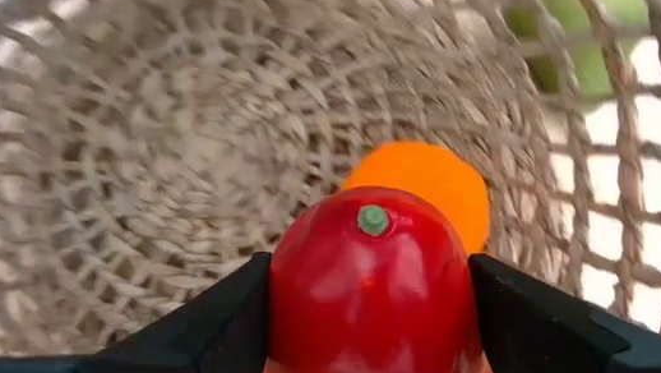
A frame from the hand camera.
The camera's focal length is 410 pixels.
Camera-to-red toy fruit at (370,304) range?
A: 37 mm
B: 172 mm
C: 80 mm
D: 370 mm
C
The orange at (424,179) and the spot at (120,332): which one is nearer to the camera?
A: the spot at (120,332)
B: the orange at (424,179)
B
What's the distance to the basket floor at (188,157) from the camera position?
A: 453 mm
B: 249 mm
B
Which one is more in the foreground, the spot at (406,167) or the spot at (429,276)?
A: the spot at (429,276)
B: the spot at (406,167)
A
